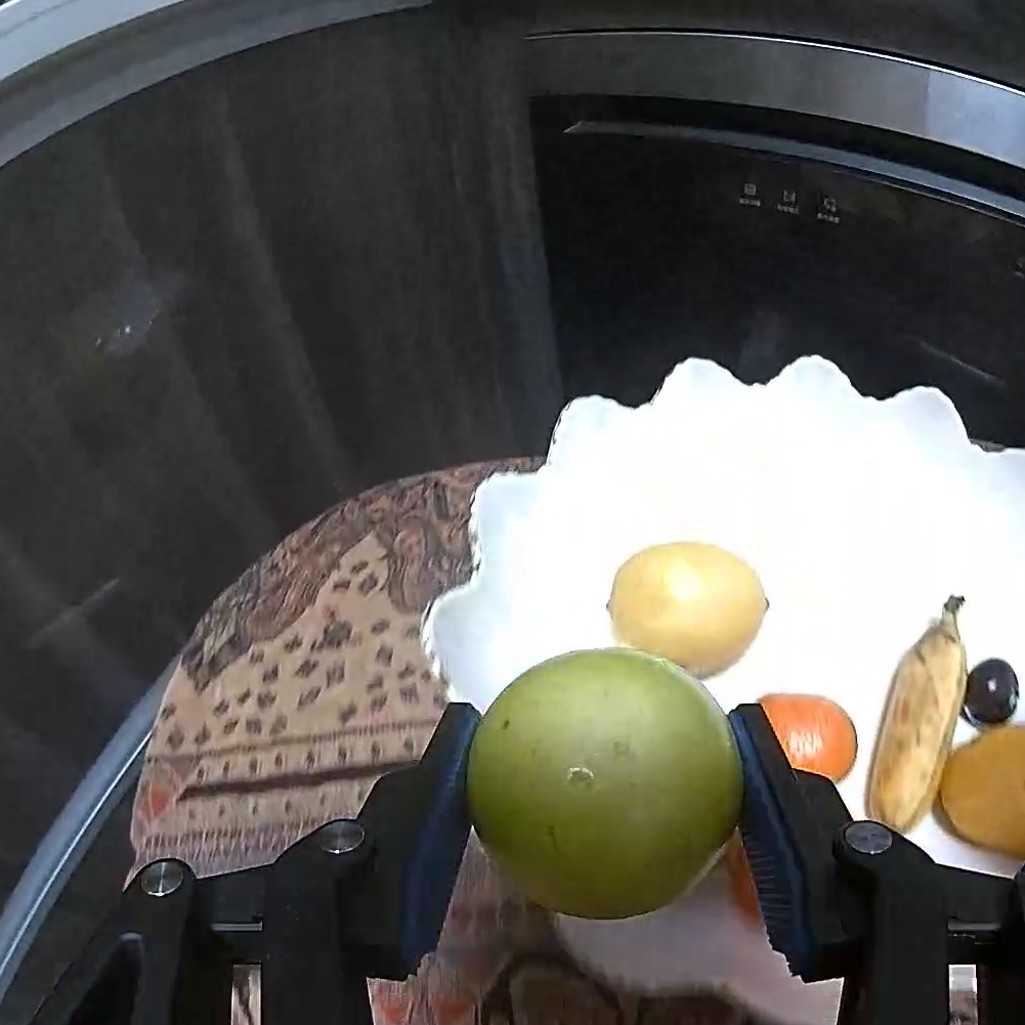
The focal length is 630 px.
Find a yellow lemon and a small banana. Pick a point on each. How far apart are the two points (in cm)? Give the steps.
Yellow lemon: pixel (687, 604), depth ≈ 22.7 cm
Small banana: pixel (917, 718), depth ≈ 21.3 cm
Gap in the image plane ≈ 10.0 cm
Depth gap = 22.7 − 21.3 = 1.4 cm
Distance = √(gap in the image plane² + depth gap²) = √(10.0² + 1.4²) = 10.1 cm
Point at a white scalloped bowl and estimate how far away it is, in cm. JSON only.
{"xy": [815, 476], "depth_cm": 29.4}
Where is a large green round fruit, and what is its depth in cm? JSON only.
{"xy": [604, 784], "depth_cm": 8.6}
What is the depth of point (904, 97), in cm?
26.4
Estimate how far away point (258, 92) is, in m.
0.24
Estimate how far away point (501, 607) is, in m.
0.23
